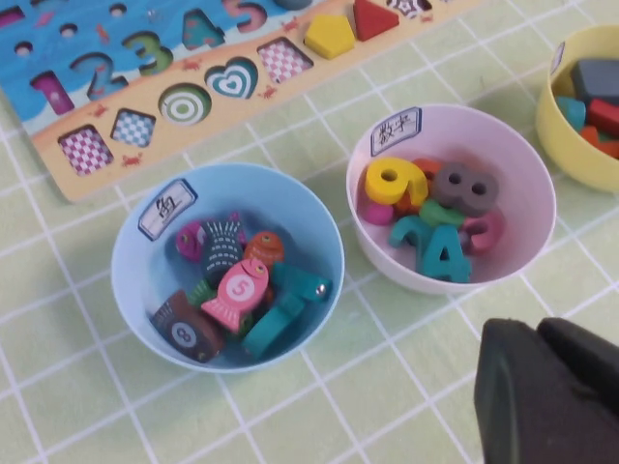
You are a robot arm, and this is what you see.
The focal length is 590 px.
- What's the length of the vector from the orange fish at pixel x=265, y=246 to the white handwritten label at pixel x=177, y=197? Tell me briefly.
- Looks like 2.2 inches.
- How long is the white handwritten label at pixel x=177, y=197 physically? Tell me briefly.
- 1.4 inches.
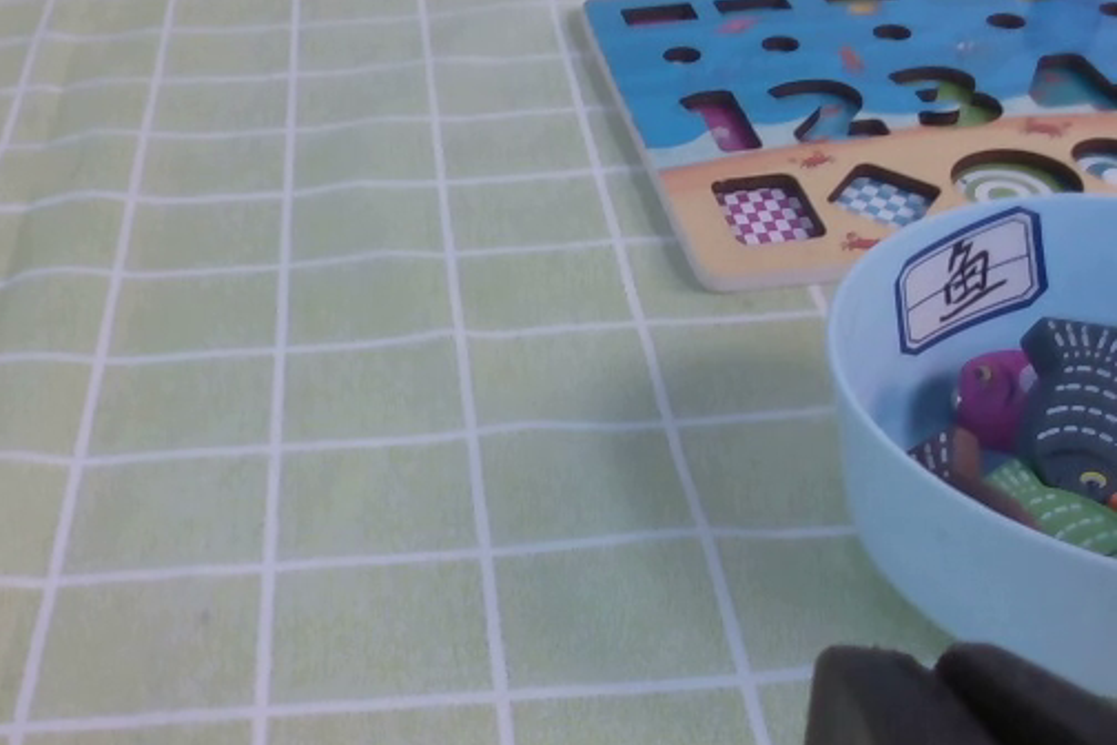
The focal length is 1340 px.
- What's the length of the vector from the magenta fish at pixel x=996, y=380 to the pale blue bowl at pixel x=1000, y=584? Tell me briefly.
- Looks like 3.2 inches.
